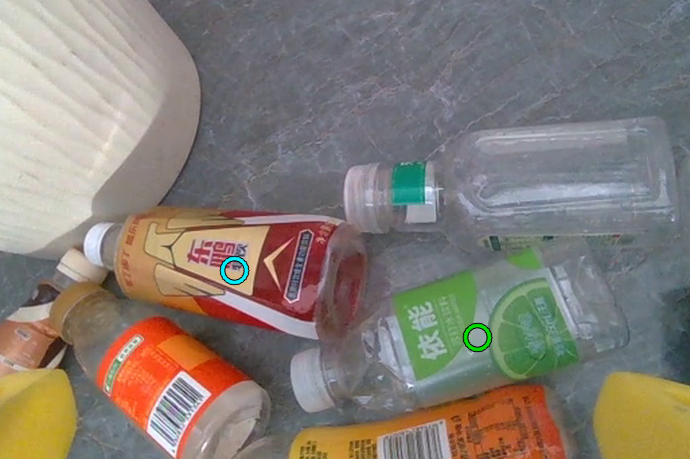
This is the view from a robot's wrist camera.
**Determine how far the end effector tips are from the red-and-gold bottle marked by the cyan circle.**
19.4 cm

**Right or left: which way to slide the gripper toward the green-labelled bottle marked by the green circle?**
Right

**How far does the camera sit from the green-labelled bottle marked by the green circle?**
23.8 cm

